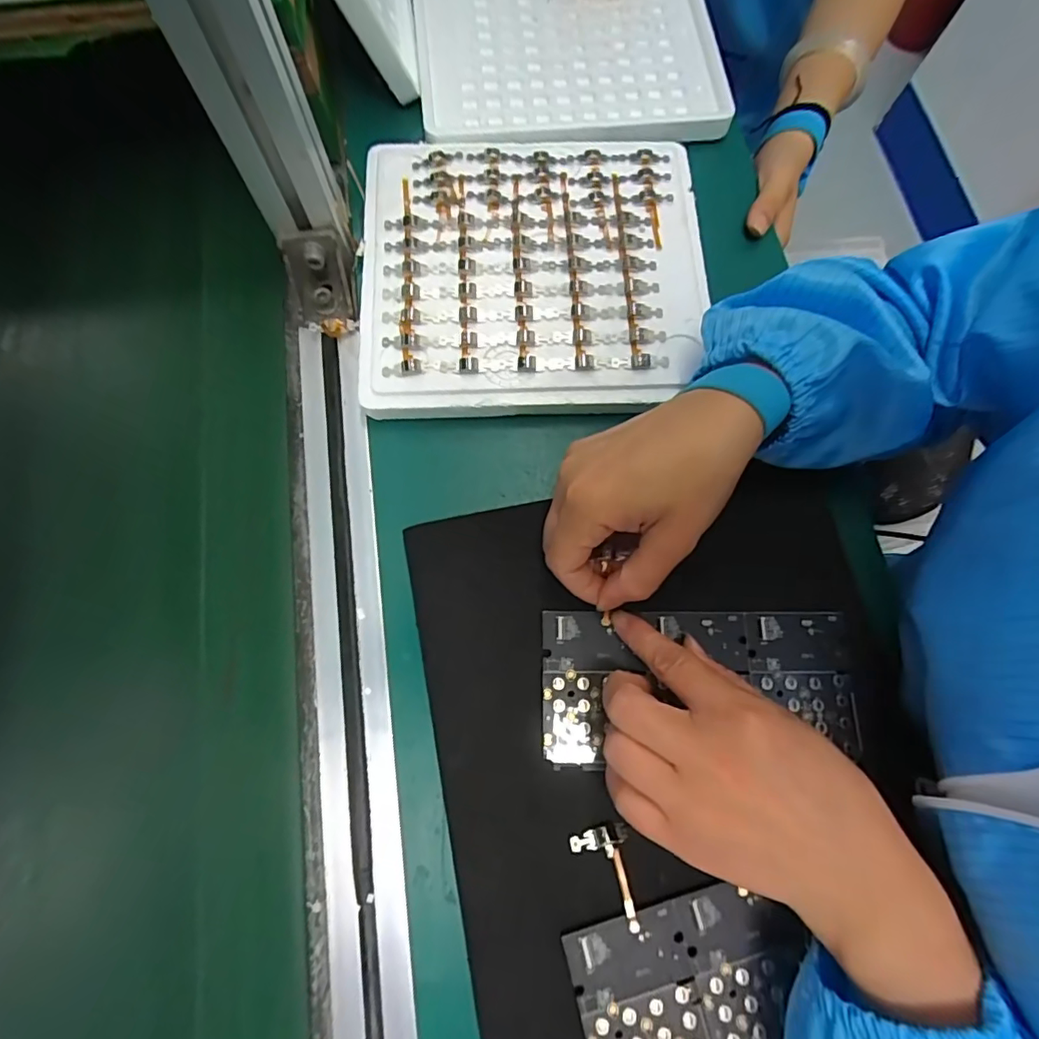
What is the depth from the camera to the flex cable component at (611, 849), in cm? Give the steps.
Edge pixels: (616, 824), (633, 934)
Real size parallel to the image plane ≈ 5.4 cm
Size in the image = √((633 − 616)² + (934 − 824)²) = 111 px
Focal length ≈ 530 px
Distance from the camera = focal length × real size ÷ size in the image = 530 × 5.4 ÷ 111 = 25.8 cm
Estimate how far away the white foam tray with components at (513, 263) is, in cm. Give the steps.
Edge pixels: (361, 281), (707, 281)
Real size parallel to the image plane ≈ 22.8 cm
Size in the image = 707 − 361 = 346 px
Distance from the camera = focal length × real size ÷ size in the image = 530 × 22.8 ÷ 346 = 34.9 cm
